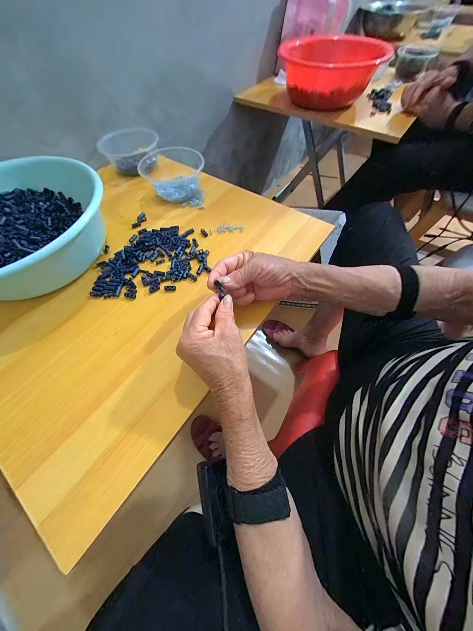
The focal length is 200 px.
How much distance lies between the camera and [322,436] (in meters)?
0.38

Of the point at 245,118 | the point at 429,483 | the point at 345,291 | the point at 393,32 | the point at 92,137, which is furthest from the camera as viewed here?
the point at 393,32

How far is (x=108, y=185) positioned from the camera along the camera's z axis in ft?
1.66

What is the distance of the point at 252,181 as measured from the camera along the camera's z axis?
1.22 metres

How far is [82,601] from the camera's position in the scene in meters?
0.53

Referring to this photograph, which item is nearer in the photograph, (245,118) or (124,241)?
(124,241)

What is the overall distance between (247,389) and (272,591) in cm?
15.8

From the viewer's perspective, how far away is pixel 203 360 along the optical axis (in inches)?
8.51

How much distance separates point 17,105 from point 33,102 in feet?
0.10

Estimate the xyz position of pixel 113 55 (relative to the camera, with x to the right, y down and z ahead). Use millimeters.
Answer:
(-274, -578, 455)

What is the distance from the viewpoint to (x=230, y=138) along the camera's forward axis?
0.92 meters

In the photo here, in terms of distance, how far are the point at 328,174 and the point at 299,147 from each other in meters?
0.26

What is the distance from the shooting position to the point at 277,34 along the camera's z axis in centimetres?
80.3

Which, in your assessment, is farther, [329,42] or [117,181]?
[329,42]

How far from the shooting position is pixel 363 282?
280 millimetres

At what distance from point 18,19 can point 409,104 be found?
3.097 ft

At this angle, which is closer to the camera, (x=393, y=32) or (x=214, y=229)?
(x=214, y=229)

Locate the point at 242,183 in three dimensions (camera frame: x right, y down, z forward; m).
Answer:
(0.036, -0.787, 1.215)

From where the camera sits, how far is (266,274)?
267mm

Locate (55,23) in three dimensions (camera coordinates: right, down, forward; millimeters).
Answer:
(-336, -543, 379)

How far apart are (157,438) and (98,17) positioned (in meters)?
0.78

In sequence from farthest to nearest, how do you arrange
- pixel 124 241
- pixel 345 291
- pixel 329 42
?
pixel 329 42 → pixel 124 241 → pixel 345 291

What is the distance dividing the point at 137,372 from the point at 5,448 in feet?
0.53
